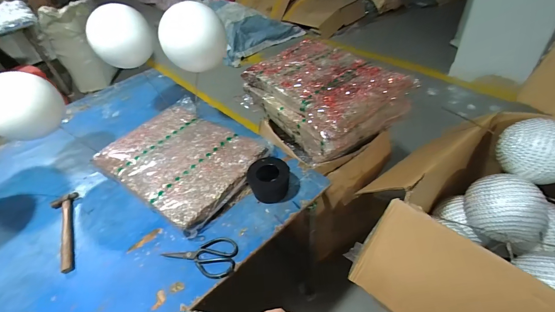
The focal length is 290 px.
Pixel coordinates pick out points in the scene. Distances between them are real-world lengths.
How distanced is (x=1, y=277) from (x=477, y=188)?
138.4 cm

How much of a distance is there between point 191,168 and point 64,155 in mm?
631

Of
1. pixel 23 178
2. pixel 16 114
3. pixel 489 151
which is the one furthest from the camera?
pixel 489 151

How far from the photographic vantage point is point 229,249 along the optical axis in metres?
0.727

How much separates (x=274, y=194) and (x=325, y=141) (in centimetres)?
22.5

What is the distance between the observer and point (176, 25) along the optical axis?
85.4cm

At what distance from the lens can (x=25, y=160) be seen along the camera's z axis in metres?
1.110

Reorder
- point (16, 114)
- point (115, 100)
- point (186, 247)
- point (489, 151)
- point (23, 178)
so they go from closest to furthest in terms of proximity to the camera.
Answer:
point (186, 247)
point (16, 114)
point (23, 178)
point (489, 151)
point (115, 100)

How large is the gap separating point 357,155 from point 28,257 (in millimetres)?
1012

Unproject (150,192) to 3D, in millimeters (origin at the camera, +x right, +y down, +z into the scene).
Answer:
(-362, 104, 830)

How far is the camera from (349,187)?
1.028 metres

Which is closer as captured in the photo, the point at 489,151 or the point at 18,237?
the point at 18,237

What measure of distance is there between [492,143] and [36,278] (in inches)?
58.73

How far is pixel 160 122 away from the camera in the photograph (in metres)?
1.094

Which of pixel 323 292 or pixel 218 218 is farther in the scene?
pixel 323 292

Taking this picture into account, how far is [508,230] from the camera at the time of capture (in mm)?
868

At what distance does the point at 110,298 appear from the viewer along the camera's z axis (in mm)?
670

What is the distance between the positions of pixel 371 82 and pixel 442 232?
522 millimetres

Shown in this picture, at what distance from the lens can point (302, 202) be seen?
808 millimetres

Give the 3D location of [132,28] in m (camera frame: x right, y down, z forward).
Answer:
(-0.465, -0.408, 0.934)

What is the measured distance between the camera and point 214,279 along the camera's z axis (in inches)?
26.39

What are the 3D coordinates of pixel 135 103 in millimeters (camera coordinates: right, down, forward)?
(-655, -242, 1346)

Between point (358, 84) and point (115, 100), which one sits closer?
point (358, 84)
